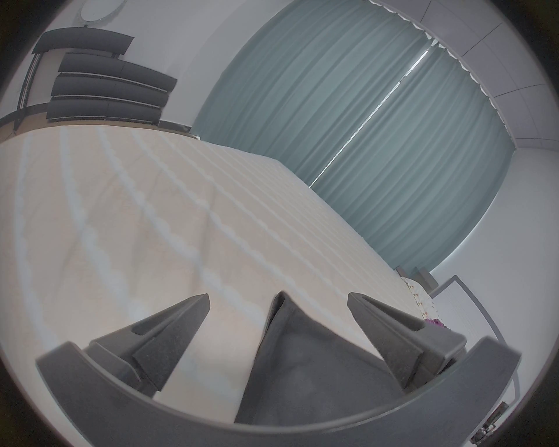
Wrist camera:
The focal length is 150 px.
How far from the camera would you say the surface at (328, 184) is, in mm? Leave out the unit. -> 1337
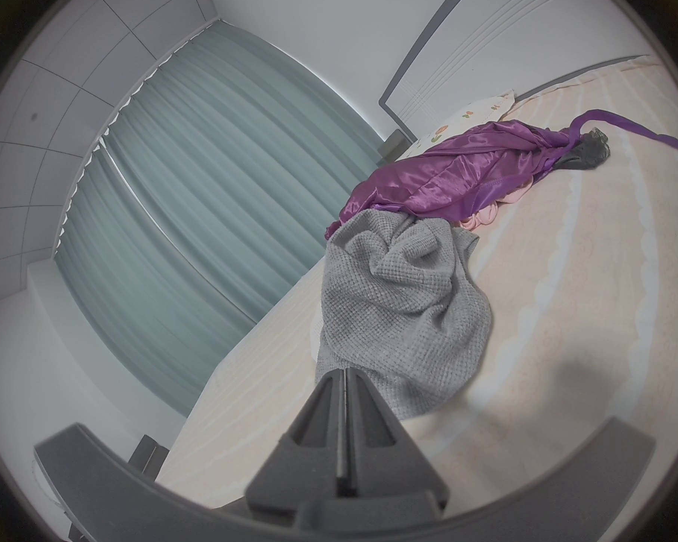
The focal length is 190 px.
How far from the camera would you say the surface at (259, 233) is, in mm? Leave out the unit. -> 1293
